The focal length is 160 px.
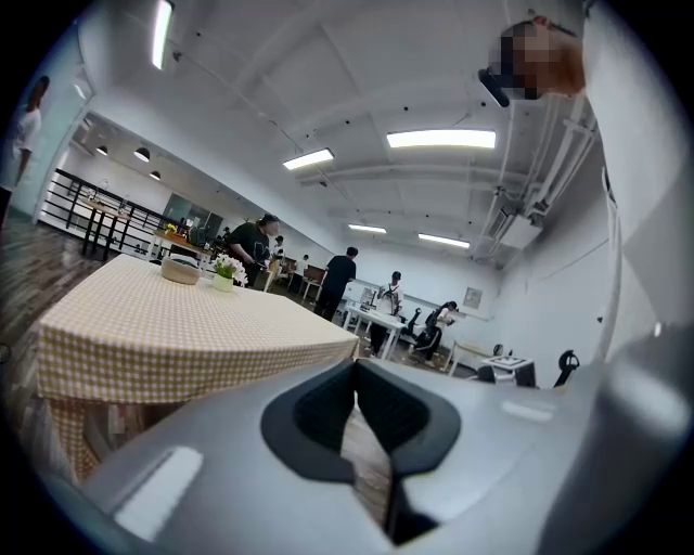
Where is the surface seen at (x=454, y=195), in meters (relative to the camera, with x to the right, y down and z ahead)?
(2.118, -1.664, 2.794)

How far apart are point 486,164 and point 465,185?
1.675 ft

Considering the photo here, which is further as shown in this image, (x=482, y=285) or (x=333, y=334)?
(x=482, y=285)

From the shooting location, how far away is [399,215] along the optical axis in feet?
13.959

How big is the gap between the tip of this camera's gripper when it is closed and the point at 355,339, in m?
0.890

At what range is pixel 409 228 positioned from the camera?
464.2 cm

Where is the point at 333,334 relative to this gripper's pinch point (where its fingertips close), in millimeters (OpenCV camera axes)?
(-103, 262, 757)

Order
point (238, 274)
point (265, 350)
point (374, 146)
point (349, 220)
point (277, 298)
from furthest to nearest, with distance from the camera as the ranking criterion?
point (349, 220) > point (374, 146) > point (277, 298) > point (238, 274) > point (265, 350)

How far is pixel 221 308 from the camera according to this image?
22.17 inches

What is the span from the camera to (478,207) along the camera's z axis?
107.76 inches

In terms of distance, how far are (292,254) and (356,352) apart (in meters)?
5.351

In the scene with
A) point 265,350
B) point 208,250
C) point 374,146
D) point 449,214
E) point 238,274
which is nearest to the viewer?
point 265,350

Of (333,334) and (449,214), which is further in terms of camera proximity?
(449,214)

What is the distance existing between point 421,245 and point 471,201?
217.2 centimetres

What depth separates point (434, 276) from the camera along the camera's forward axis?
4628mm

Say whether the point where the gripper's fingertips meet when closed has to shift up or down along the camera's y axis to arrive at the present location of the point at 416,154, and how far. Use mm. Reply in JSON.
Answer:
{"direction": "up", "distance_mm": 2202}

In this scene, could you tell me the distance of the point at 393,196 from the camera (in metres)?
3.636

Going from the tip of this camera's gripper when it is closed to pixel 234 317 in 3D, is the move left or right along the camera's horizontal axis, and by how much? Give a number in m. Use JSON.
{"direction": "left", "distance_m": 0.458}

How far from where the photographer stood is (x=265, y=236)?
179.3cm

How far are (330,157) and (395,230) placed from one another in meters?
3.409

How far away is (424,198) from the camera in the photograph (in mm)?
3269

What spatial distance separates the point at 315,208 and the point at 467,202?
4.252m

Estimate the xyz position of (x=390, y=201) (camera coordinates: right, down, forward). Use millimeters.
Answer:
(1010, -1917, 3824)

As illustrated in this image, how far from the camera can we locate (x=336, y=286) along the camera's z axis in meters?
2.816

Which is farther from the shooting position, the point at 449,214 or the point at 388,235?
the point at 388,235

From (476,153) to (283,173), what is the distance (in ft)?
14.129

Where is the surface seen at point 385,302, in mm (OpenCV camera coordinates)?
(629, 467, 2894)
